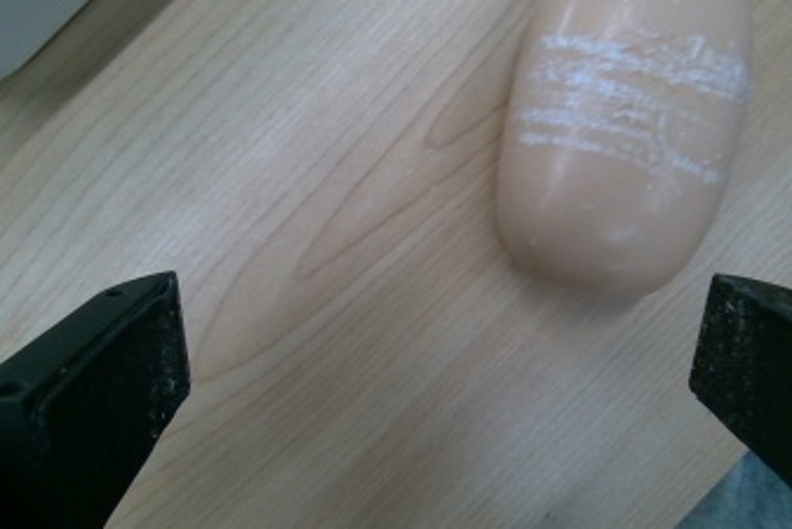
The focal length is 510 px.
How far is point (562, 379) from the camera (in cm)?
14.4
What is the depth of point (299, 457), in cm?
14.3
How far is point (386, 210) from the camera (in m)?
0.141
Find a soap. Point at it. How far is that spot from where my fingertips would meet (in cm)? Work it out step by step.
Where the fingertips would meet: at (429, 316), depth ≈ 11.4 cm
Soap: at (623, 142), depth ≈ 11.7 cm
Ahead = object depth − fingertip depth = 11.7 − 11.4 = 0.3 cm
Right of the fingertips ≈ 4.5 cm
Down from the fingertips ≈ -4.0 cm
Distance = √(ahead² + right² + down²) = √(0.3² + 4.5² + (-4.0)²) = 6.0 cm
